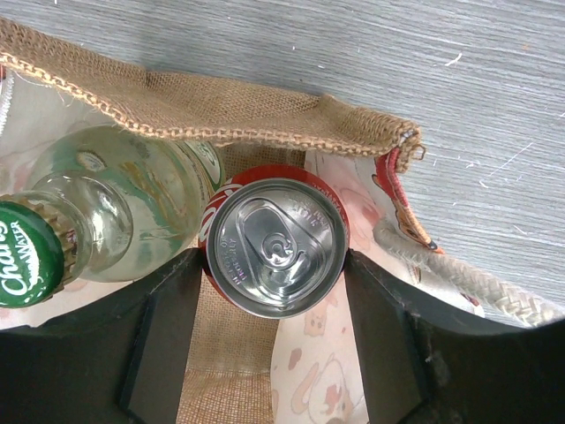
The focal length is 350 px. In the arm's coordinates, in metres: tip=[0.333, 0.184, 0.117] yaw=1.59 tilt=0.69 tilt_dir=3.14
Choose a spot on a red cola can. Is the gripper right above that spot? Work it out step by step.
Red cola can: pixel (274, 238)
Where the gripper would land: (272, 257)
Gap right in the picture ≈ 0.000 m
Gap up in the picture ≈ 0.013 m
Picture right, in the arm's axes = (cos(yaw), sin(yaw)) = (cos(1.59), sin(1.59)) = (-0.019, 1.000)
Picture up, in the arm's axes = (-sin(yaw), cos(yaw)) = (-1.000, -0.019)
Move = gap right × picture right + gap up × picture up = 0.000 × (-0.019, 1.000) + 0.013 × (-1.000, -0.019) = (-0.013, 0.000) m
Target = tip + move = (0.333, 0.184) + (-0.013, 0.000) = (0.320, 0.184) m
Distance to move = √((-0.013)² + 0.000²) = 0.013 m
Lined up (within 0.02 m)? 0.013 < 0.02, so yes
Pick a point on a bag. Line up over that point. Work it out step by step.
Bag: pixel (389, 146)
Where the gripper would land: (272, 257)
Gap right in the picture ≈ 0.030 m
Gap up in the picture ≈ 0.046 m
Picture right, in the arm's axes = (cos(yaw), sin(yaw)) = (cos(1.59), sin(1.59)) = (-0.019, 1.000)
Picture up, in the arm's axes = (-sin(yaw), cos(yaw)) = (-1.000, -0.019)
Move = gap right × picture right + gap up × picture up = 0.030 × (-0.019, 1.000) + 0.046 × (-1.000, -0.019) = (-0.047, 0.029) m
Target = tip + move = (0.333, 0.184) + (-0.047, 0.029) = (0.286, 0.213) m
Distance to move = √((-0.047)² + 0.029²) = 0.055 m
Lined up to begin with (within 0.02 m)? 0.055 ≥ 0.02, so no
